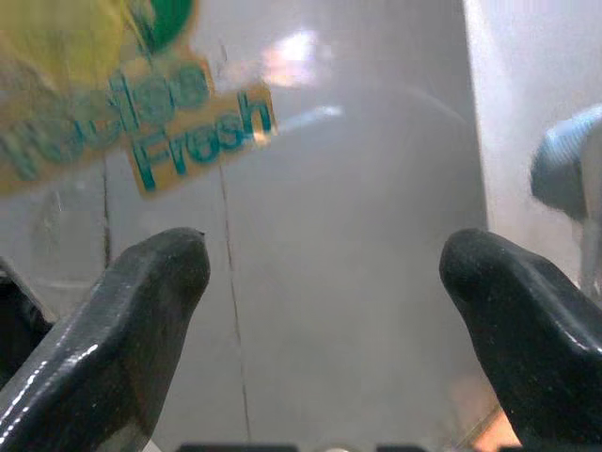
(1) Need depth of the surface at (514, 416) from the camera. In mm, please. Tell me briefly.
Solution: Around 74 mm.
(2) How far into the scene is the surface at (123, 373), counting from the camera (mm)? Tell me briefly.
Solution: Roughly 60 mm.
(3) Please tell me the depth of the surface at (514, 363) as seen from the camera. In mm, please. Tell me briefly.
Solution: I'd say 73 mm.
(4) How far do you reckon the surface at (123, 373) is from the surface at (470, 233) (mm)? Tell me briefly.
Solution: Approximately 79 mm.
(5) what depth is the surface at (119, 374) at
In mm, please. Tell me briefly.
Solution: Maybe 59 mm.
